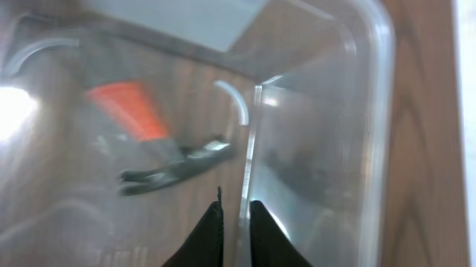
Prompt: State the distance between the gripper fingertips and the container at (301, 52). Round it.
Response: Straight-line range from the fingertips to the container at (301, 52): 0.16m.

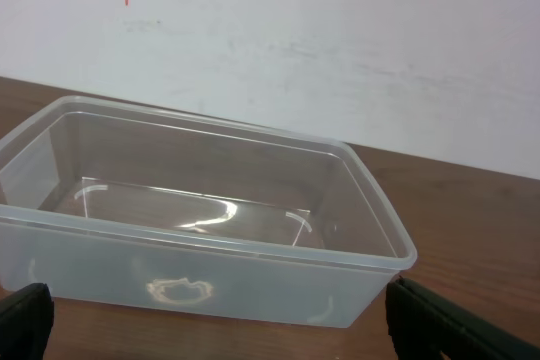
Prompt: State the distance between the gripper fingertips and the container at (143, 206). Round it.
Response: Straight-line range from the fingertips to the container at (143, 206): 0.29m.

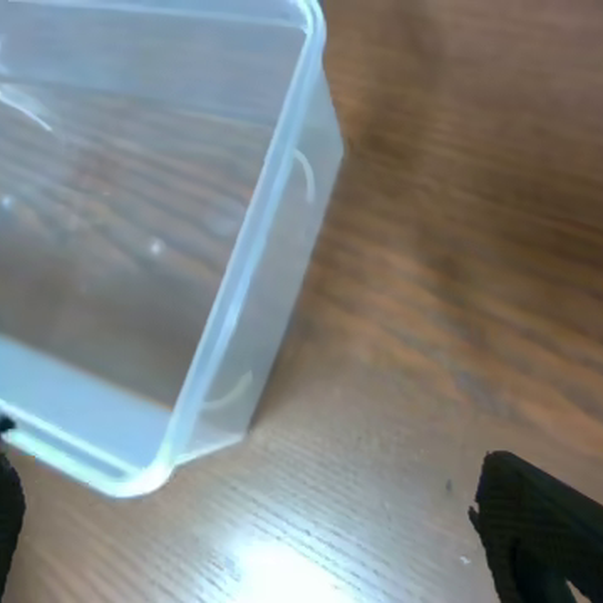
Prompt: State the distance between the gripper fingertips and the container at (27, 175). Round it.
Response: Straight-line range from the fingertips to the container at (27, 175): 0.31m.

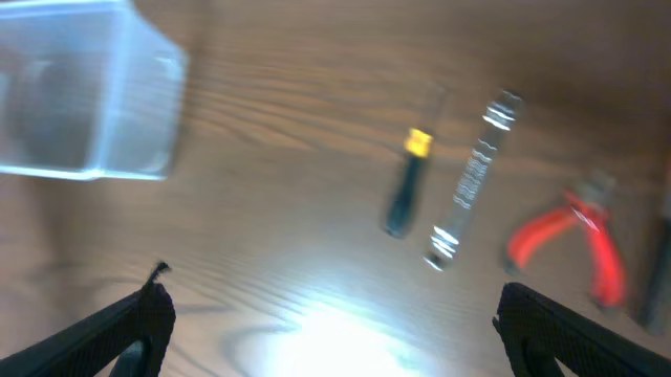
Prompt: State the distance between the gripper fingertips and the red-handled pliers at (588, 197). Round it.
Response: Straight-line range from the fingertips to the red-handled pliers at (588, 197): 0.28m.

